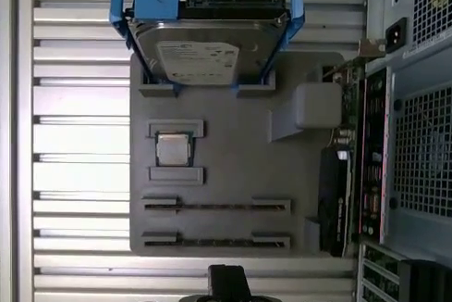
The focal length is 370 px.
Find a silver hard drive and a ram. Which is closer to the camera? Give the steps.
Silver hard drive: at (200, 56), depth ≈ 27.8 cm
Ram: at (216, 204), depth ≈ 36.9 cm
Compare the depths: 27.8 < 36.9
Closer to the camera: silver hard drive
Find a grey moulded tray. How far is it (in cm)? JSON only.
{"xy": [246, 136], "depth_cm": 36.8}
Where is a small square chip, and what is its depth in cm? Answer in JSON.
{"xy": [172, 147], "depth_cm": 36.0}
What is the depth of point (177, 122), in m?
0.357
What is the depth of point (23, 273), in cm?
38.0
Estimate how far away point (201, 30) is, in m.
0.228
